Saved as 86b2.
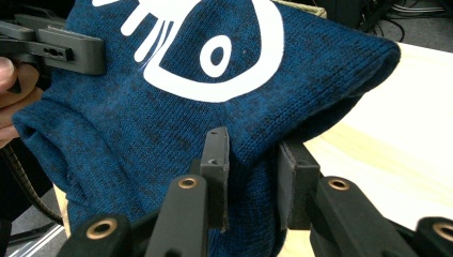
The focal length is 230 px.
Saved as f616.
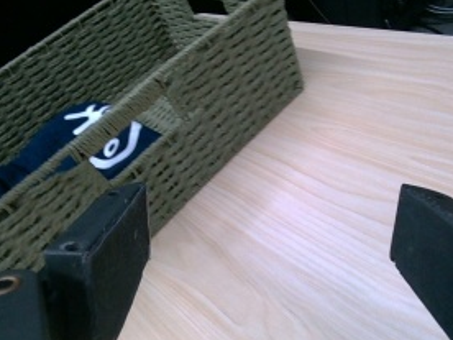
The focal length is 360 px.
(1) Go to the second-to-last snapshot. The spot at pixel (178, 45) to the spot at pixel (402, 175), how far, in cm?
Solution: approx. 28.9 centimetres
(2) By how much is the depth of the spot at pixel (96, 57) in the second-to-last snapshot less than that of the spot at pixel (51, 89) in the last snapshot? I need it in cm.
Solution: 31.2 centimetres
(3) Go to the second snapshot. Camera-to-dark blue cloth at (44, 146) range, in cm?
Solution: approx. 41.1 centimetres
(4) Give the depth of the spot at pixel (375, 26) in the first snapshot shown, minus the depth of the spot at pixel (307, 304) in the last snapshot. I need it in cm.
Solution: 116.7 centimetres
